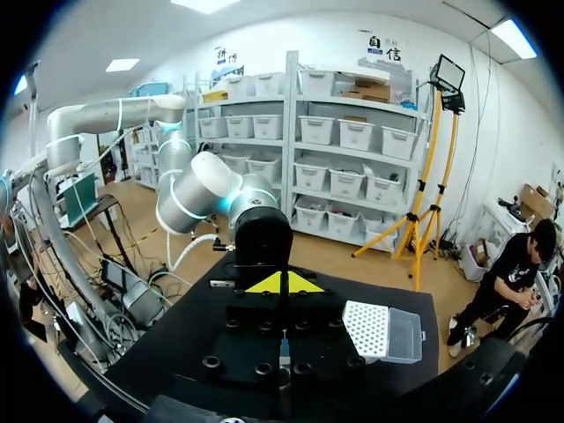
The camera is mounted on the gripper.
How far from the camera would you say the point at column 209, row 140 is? Roughly 6.1 ft.
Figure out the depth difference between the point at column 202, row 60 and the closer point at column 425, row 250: Just about 1.2 ft.
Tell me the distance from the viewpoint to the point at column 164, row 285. The point at column 164, row 285 sits about 4.0 ft away.
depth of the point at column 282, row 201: 6.0 ft from the camera.
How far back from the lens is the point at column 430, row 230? Approximately 4.3 ft.
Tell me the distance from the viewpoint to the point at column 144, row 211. It's 7.5 ft away.
